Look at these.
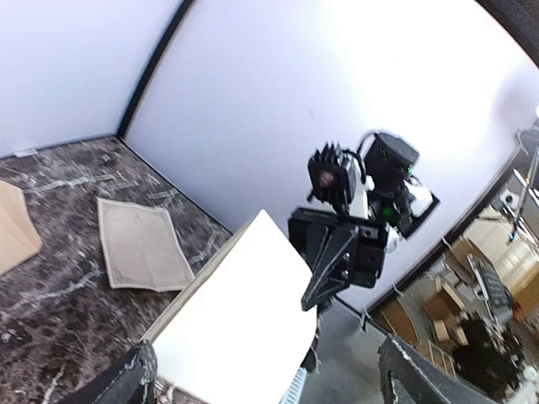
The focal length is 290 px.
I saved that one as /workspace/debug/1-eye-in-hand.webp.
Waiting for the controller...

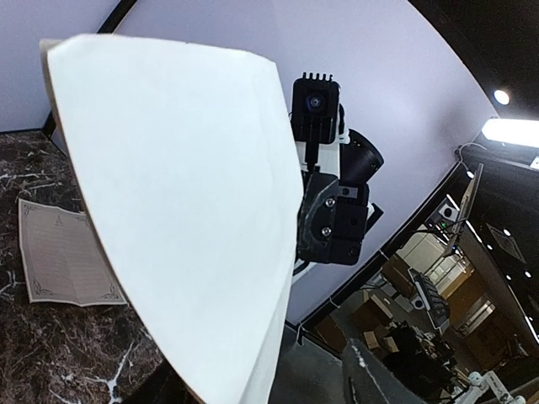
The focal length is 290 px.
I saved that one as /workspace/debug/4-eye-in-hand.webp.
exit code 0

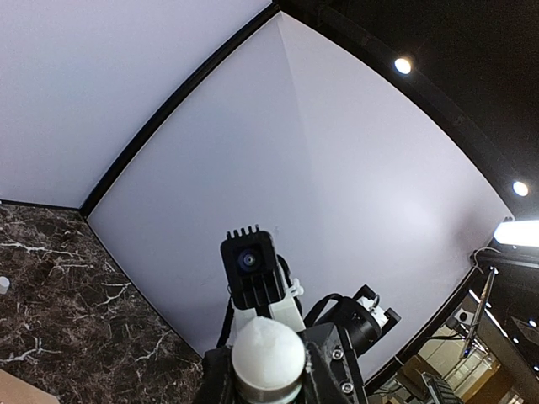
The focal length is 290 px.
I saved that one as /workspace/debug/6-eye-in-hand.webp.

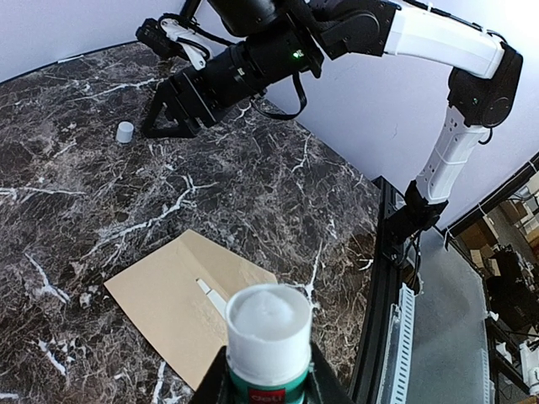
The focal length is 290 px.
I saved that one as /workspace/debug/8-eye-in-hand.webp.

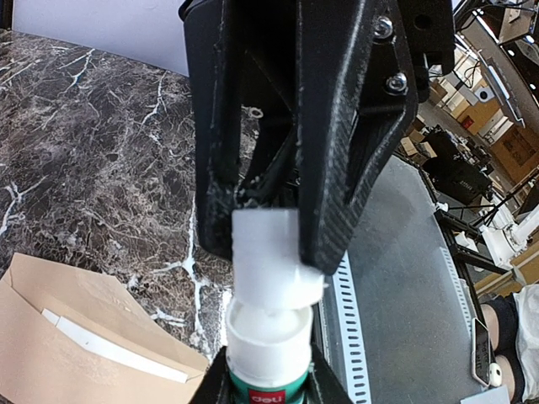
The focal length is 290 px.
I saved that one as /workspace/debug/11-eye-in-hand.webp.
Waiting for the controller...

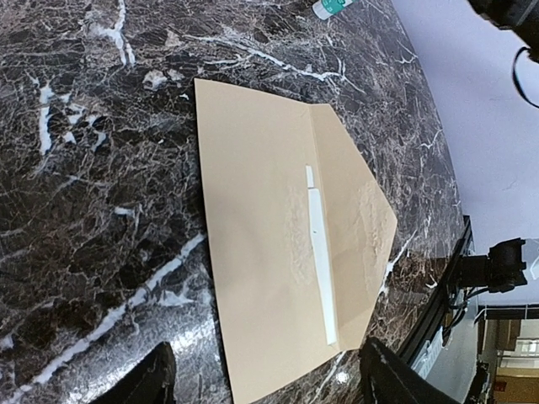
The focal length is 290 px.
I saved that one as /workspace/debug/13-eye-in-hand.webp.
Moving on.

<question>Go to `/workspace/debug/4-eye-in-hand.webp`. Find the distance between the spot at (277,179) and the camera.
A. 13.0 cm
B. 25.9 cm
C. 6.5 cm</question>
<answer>A. 13.0 cm</answer>
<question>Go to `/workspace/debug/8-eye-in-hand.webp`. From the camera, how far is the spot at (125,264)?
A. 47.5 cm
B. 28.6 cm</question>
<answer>B. 28.6 cm</answer>
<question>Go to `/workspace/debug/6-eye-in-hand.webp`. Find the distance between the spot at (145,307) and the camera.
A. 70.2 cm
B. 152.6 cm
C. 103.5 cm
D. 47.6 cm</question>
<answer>A. 70.2 cm</answer>
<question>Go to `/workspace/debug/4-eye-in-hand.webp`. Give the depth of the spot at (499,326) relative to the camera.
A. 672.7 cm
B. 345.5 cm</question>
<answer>B. 345.5 cm</answer>
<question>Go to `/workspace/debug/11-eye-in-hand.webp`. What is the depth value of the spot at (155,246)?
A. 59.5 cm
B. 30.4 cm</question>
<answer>B. 30.4 cm</answer>
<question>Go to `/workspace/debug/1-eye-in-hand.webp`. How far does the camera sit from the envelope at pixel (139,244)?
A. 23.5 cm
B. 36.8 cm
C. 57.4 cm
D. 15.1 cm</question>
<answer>C. 57.4 cm</answer>
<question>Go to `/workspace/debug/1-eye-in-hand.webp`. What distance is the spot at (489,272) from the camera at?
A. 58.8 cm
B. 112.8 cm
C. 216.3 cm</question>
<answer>A. 58.8 cm</answer>
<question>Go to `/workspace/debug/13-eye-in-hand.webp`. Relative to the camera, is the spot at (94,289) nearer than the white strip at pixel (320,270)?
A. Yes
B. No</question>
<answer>A. Yes</answer>
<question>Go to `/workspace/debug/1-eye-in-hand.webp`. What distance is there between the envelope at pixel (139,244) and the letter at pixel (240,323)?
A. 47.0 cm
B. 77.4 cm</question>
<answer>A. 47.0 cm</answer>
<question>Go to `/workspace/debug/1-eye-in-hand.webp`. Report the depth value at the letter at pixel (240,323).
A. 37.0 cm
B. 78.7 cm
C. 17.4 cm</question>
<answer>C. 17.4 cm</answer>
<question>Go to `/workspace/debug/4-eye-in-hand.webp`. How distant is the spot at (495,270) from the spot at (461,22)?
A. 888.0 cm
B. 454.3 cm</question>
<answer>B. 454.3 cm</answer>
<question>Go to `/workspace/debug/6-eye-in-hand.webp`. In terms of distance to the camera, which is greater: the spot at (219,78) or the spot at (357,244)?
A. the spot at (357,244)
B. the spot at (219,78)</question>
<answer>B. the spot at (219,78)</answer>
